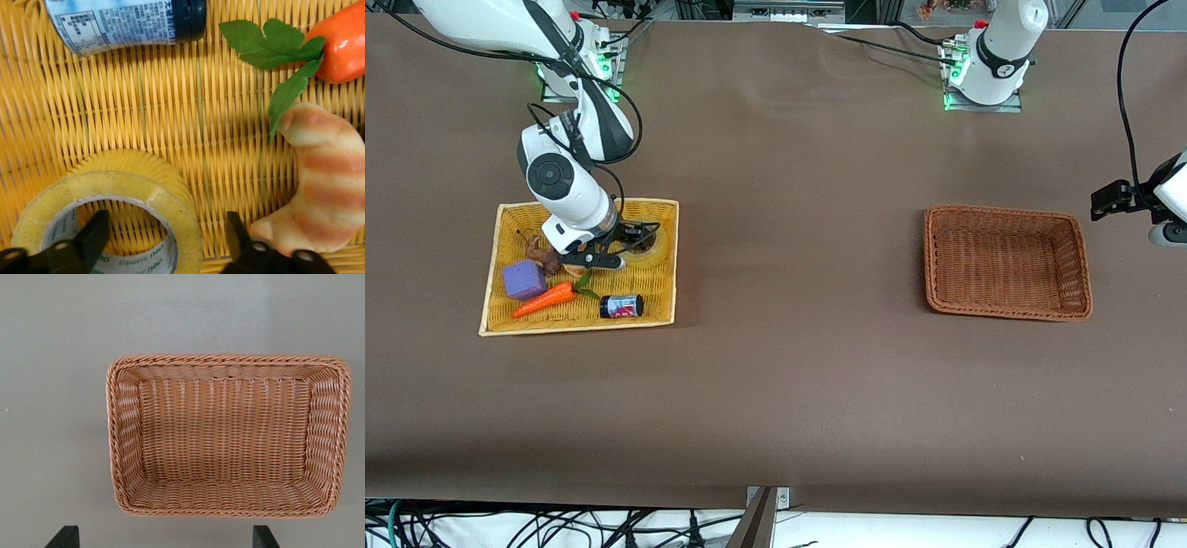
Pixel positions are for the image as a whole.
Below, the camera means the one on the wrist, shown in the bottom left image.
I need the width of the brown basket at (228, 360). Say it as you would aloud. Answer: Two hundred thirty-eight millimetres.
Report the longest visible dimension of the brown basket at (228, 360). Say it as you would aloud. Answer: Three hundred forty-one millimetres.
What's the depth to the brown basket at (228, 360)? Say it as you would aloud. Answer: Four hundred four millimetres.
